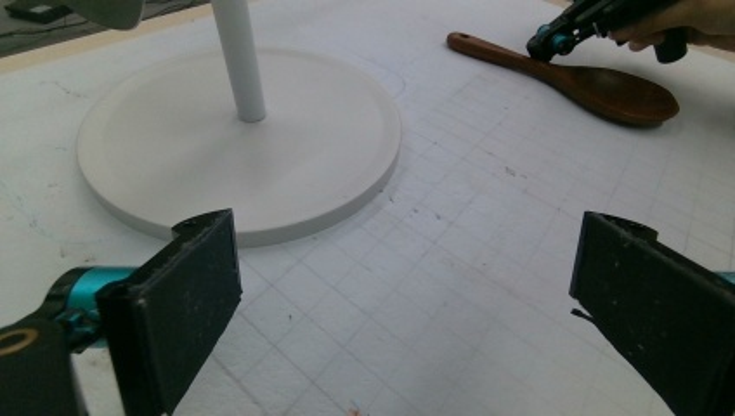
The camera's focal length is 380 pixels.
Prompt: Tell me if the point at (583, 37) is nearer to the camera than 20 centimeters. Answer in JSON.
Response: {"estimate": false}

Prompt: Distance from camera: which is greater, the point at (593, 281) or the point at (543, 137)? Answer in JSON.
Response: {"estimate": "point at (543, 137)"}

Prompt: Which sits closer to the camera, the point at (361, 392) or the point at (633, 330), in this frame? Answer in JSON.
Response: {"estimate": "point at (633, 330)"}

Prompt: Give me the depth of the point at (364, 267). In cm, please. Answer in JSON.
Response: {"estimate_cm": 20}

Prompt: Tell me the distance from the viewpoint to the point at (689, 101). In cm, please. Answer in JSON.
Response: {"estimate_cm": 36}

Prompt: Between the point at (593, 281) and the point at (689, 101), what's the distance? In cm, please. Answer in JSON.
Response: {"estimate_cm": 39}

